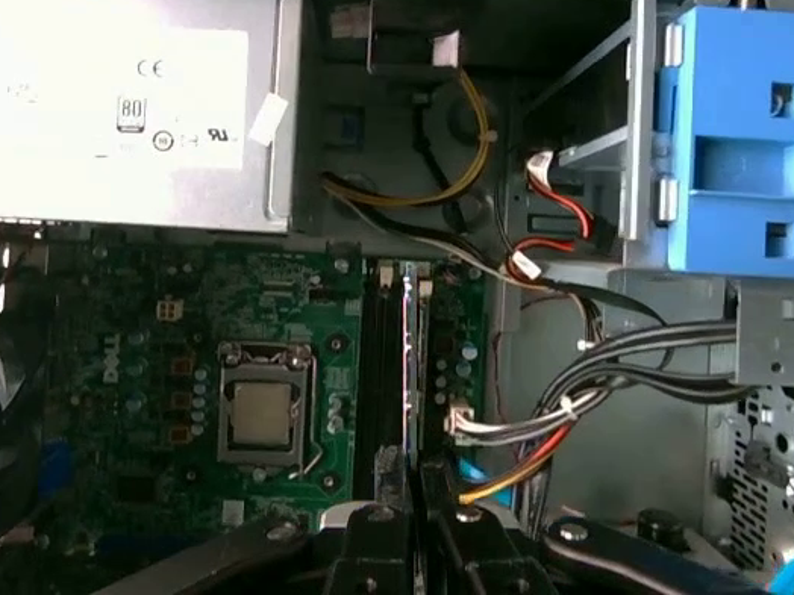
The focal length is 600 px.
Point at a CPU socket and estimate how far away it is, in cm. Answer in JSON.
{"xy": [264, 376], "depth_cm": 32.3}
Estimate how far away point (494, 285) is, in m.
0.34
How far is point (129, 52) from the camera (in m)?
0.19
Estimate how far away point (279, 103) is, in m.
0.19
